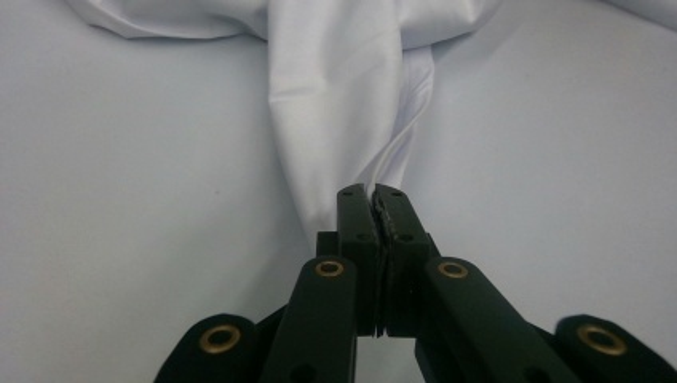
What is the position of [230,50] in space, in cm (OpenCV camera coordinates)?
(-6.1, -8.1, 19.6)

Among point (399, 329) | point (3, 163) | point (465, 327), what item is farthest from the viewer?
point (3, 163)

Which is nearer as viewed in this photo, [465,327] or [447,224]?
[465,327]

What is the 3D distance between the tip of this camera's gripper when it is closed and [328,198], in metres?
0.023

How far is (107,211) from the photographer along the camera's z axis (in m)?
0.154

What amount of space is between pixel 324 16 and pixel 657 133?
0.166 metres

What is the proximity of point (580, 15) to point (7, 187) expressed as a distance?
1.029ft

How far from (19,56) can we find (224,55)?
121 mm

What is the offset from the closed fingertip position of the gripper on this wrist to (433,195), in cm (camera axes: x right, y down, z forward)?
(3.2, -0.6, 3.7)

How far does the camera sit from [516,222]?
0.472ft

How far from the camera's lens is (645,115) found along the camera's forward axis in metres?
0.166

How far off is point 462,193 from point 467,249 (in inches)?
0.99

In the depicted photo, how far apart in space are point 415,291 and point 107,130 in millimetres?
174

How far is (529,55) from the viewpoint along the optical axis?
18.6cm

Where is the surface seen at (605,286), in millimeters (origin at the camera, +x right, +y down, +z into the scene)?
(102, 36, 131)

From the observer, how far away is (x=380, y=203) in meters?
0.100

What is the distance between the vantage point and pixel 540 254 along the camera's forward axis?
0.451 feet

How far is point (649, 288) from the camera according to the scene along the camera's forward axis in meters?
0.130

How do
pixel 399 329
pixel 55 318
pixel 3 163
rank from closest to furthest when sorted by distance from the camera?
pixel 399 329 → pixel 55 318 → pixel 3 163

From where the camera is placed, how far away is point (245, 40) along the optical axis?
199mm

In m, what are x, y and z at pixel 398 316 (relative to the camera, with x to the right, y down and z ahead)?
(0.013, 0.028, 0.078)

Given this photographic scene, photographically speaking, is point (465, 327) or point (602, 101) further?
point (602, 101)

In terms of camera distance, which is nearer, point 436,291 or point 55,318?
point 436,291

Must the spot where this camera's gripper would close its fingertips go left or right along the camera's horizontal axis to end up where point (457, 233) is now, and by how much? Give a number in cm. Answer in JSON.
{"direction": "right", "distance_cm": 3.9}

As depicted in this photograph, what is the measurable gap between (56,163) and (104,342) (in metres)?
0.093

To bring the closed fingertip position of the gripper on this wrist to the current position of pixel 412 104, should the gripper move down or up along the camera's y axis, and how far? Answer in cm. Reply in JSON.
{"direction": "up", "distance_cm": 5.1}

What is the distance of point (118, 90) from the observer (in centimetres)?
18.6
